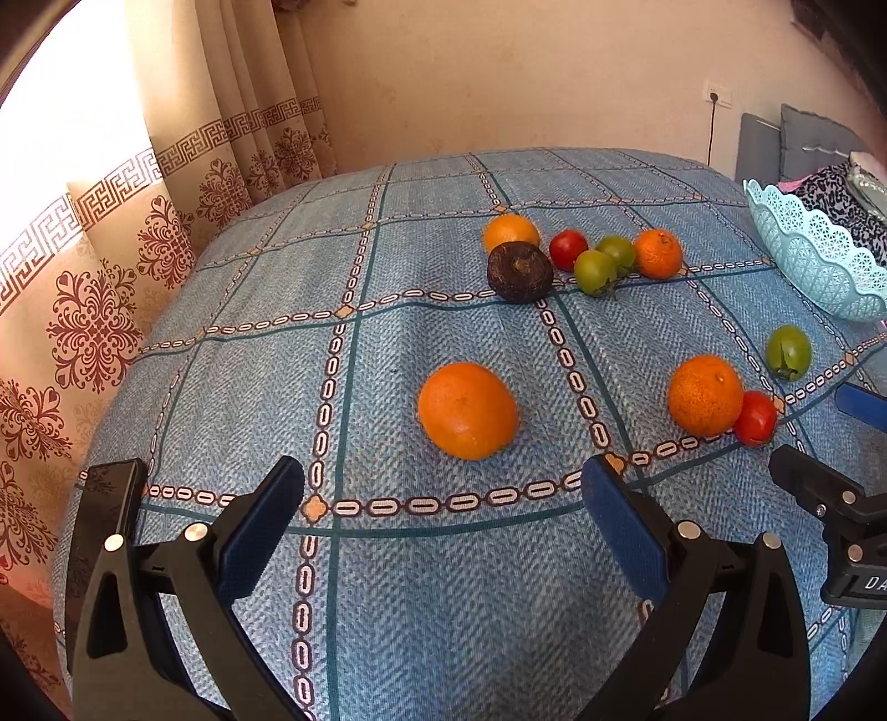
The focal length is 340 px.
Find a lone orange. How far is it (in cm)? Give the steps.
Location: (467, 409)
Edges: (438, 369), (496, 452)
Size in pixels = √((496 − 438)² + (452 − 369)²) = 101 px
Actual size ≈ 4.0 cm
Distance = focal length × actual size ÷ size in pixels = 340 × 4.0 ÷ 101 = 13.5 cm
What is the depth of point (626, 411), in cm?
14.4
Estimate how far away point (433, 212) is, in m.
0.303
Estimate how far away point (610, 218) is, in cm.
27.1
